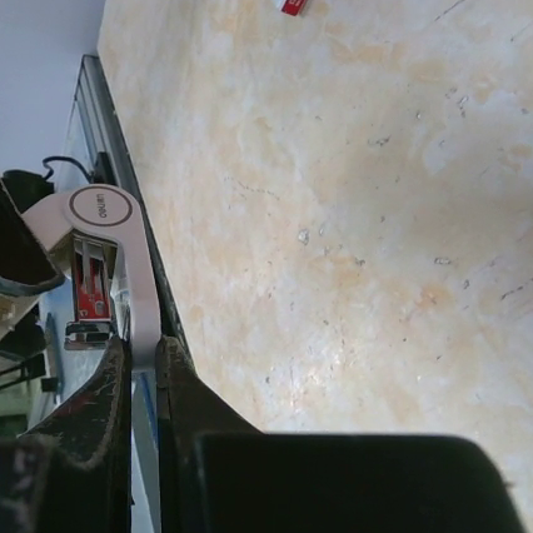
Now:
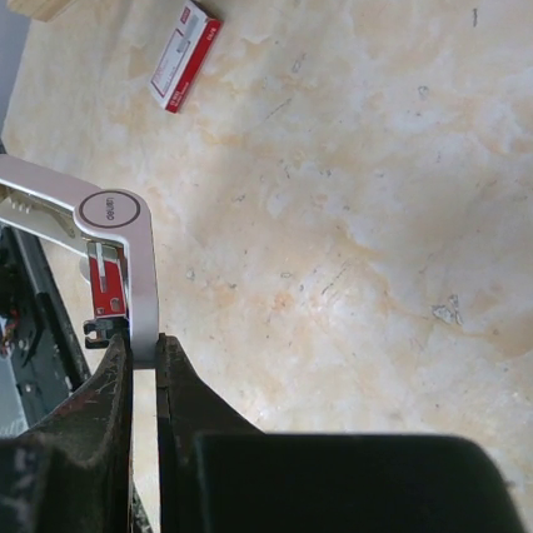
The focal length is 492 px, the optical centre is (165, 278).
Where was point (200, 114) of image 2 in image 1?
[331, 16]
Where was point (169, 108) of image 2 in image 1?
[287, 8]
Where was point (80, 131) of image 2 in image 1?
[178, 42]
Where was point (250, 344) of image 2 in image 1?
[379, 343]
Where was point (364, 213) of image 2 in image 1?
out of view
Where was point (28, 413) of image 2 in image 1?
hidden
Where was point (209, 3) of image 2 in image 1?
out of view
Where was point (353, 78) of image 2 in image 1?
out of view
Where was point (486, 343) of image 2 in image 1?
out of view
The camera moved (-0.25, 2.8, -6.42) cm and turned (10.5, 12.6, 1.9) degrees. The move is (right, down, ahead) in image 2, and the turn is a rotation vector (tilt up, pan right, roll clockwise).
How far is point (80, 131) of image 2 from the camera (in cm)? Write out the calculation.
In image 1: (178, 42)
Lens distortion: small
Corrected for the turn = (178, 42) rotated by (-10.5, -12.6, -1.9) degrees = (65, 143)
Shift in x = 65 - 80 = -15 px
Pixels from centre = 65 - 165 = -100 px
Depth = (focal length * move right - pixels from centre * move ahead) / shift = (492 * (-0.25) - (-100) * (-6.42)) / (-15) = (-123 - 642) / (-15) = -765 / (-15) = 51.0 cm
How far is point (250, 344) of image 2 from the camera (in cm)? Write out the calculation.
In image 1: (379, 343)
Lens distortion: small
Corrected for the turn = (379, 343) rotated by (-10.5, -12.6, -1.9) degrees = (269, 425)
Shift in y = 425 - 344 = 81 px
Pixels from centre = 425 - 278 = 147 px
Depth = (focal length * move down - pixels from centre * move ahead) / shift = (492 * 2.8 - 147 * (-6.42)) / 81 = (1377.6 - (-943.74)) / 81 = 2321.34 / 81 = 28.7 cm
